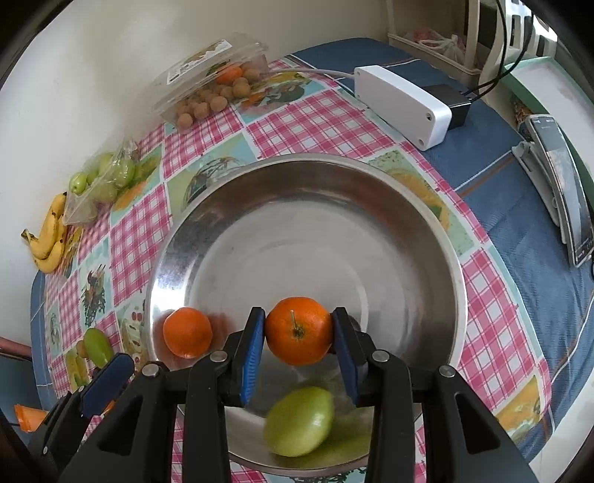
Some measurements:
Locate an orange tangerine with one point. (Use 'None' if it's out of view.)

(299,331)

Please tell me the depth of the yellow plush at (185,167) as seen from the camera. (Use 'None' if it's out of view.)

None

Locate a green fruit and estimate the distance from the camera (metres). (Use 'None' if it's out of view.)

(299,422), 0.104 meters

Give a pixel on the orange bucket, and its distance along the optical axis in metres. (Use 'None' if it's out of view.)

None

